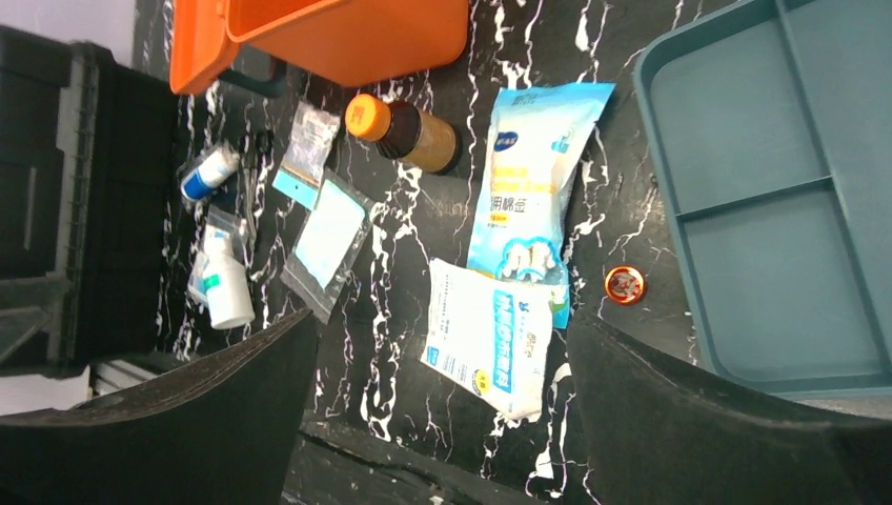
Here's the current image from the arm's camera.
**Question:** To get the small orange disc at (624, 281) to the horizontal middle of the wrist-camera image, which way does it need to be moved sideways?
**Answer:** Left

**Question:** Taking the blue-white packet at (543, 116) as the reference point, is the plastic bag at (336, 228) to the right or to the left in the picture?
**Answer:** Left

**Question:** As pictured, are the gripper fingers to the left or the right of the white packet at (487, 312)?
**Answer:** Left

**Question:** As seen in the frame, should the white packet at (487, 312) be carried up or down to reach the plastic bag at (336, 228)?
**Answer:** Up

